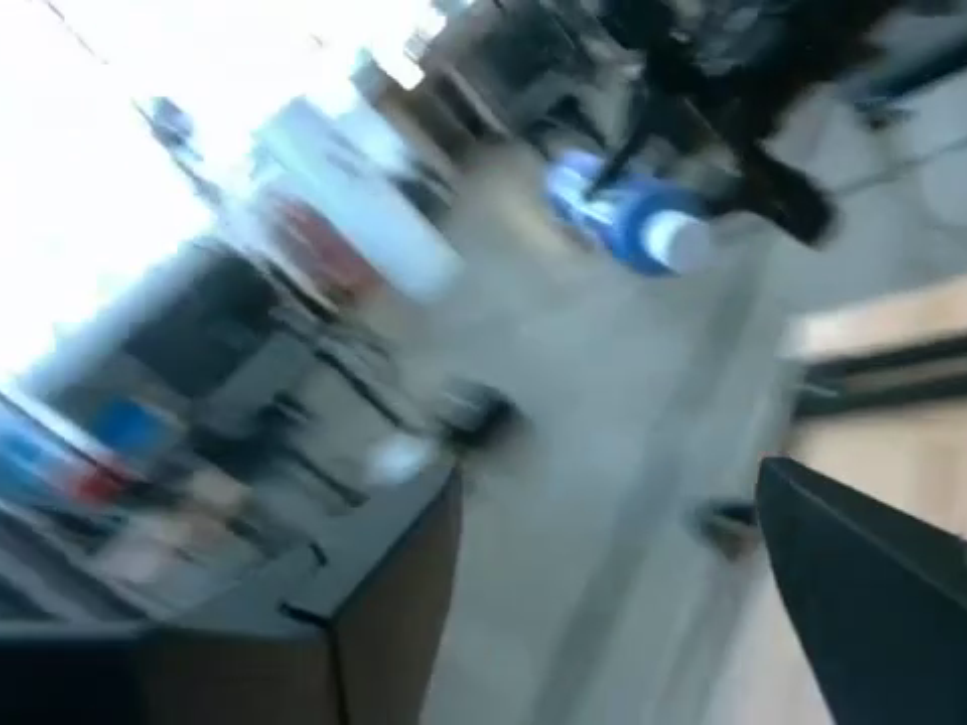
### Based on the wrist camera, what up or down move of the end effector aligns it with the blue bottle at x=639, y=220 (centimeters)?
Up 1 cm

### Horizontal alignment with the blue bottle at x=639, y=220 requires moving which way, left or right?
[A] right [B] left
A

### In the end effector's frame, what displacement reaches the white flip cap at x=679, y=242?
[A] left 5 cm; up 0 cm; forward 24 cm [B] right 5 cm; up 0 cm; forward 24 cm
B

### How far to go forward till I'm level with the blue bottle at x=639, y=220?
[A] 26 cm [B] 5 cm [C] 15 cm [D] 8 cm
A

